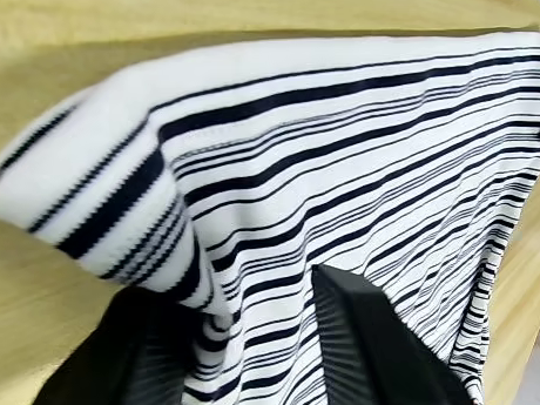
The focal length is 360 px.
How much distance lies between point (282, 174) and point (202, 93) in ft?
0.104

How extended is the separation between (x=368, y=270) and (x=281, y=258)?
0.066 m

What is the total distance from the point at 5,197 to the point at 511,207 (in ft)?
1.024

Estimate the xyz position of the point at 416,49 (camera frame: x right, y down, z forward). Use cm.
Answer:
(5.7, -5.8, 15.1)

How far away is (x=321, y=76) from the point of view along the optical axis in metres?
0.114

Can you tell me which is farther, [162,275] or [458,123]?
[458,123]

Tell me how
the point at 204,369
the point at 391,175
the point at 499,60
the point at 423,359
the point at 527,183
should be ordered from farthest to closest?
the point at 527,183 > the point at 499,60 > the point at 391,175 > the point at 204,369 > the point at 423,359

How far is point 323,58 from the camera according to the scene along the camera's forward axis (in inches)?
4.50

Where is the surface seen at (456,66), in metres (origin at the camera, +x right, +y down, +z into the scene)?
(0.084, -0.060, 0.174)

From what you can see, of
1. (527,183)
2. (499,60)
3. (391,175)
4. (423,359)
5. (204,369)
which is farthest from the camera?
(527,183)

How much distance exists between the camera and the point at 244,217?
96mm

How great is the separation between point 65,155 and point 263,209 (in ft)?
0.165

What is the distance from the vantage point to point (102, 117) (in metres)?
0.068

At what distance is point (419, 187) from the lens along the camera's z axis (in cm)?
17.2

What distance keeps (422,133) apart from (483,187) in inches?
3.95

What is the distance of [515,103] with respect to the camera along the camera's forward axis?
232mm

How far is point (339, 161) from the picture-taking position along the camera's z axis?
0.414ft

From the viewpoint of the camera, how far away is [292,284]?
11.6 centimetres

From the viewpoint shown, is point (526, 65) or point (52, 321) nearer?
point (52, 321)

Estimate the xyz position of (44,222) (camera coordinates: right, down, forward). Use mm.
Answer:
(-41, 4, 63)

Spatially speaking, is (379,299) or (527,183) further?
(527,183)

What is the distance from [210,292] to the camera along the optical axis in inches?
3.15

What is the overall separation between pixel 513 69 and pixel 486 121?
34 mm
